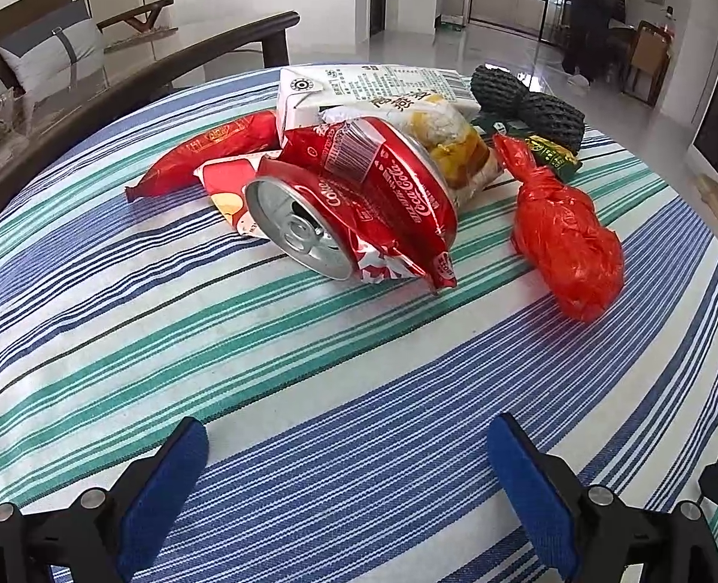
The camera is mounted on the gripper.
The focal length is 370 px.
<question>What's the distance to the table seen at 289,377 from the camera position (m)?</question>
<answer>0.127 metres</answer>
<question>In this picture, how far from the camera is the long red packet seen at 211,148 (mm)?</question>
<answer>198 millimetres</answer>
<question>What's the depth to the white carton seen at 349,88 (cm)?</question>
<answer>18.1 centimetres</answer>
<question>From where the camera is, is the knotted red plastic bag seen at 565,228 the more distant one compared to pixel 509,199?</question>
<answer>no</answer>
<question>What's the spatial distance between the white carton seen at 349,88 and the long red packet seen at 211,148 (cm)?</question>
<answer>8.9 centimetres</answer>
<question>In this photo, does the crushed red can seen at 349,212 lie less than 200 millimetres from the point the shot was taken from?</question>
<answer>yes</answer>
